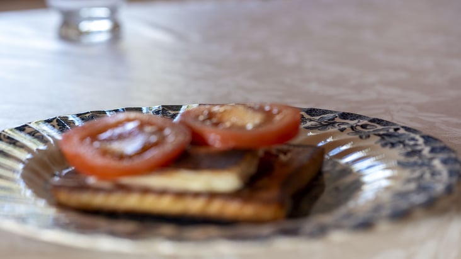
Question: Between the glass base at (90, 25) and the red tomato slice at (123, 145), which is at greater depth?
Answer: The glass base.

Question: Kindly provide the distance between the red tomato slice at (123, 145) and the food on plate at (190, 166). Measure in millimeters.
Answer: 35 mm.

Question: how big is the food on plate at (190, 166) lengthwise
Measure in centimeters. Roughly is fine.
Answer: 12 cm.

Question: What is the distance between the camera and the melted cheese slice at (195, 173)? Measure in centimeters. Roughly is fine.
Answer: 40 cm.

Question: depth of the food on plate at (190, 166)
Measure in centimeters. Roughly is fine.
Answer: 40 cm.

